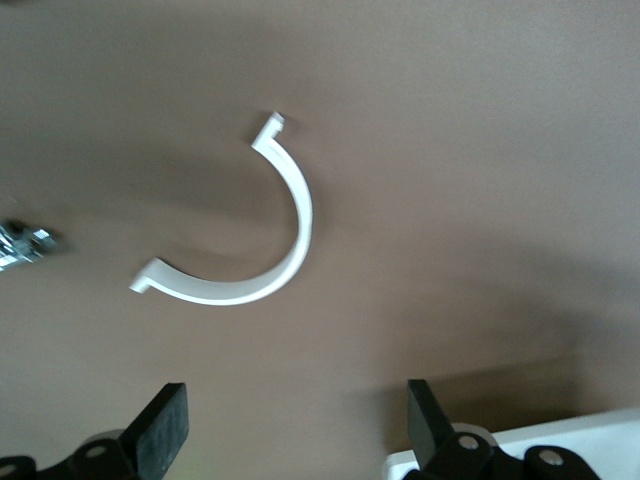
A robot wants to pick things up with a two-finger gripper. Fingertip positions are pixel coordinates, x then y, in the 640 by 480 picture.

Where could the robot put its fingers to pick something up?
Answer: [[269, 256], [299, 278]]

